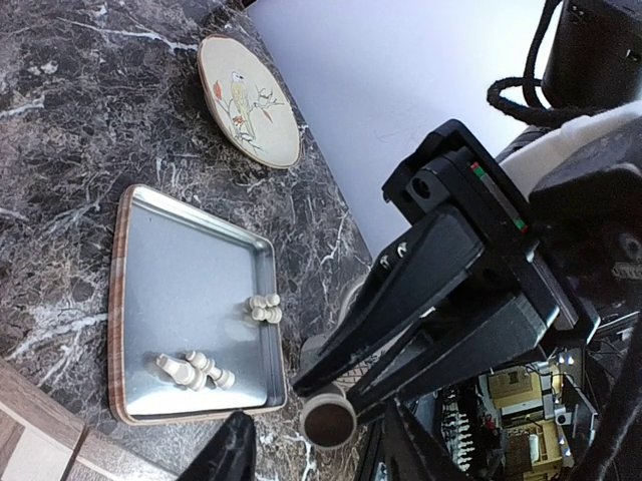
**Question:** depth of the spot at (328, 441)
Report lengths in cm. Round it.
**Answer:** 9 cm.

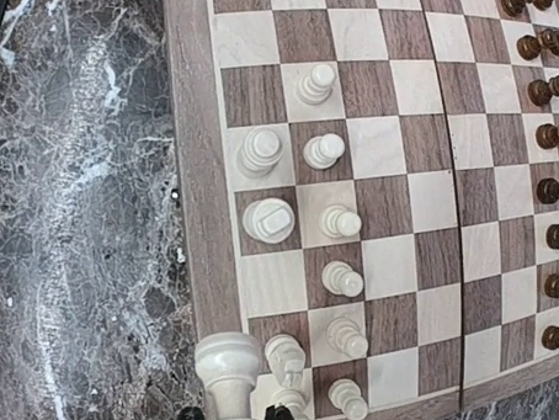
**Question:** depth of the spot at (452, 308)
Report lengths in cm. Round it.
**Answer:** 22 cm.

